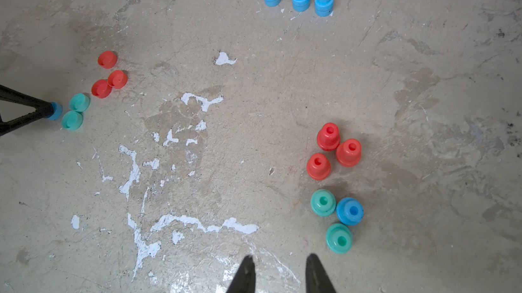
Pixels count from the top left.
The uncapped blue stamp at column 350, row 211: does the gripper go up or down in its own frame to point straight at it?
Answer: Move the gripper down.
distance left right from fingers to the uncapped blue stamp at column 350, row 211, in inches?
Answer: About 2.6 inches to the right.
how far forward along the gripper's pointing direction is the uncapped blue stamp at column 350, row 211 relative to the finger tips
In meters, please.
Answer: Estimated 0.092 meters.
